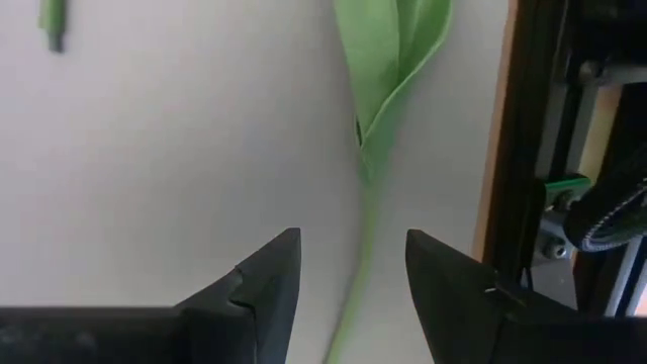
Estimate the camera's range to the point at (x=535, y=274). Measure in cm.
around 12.8 cm
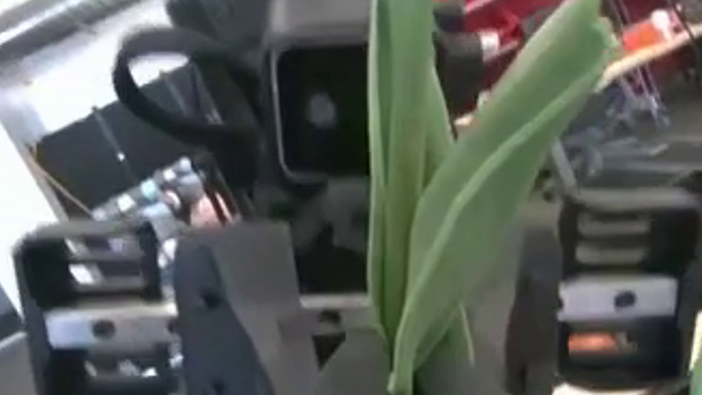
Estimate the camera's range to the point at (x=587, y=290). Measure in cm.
around 18.8 cm
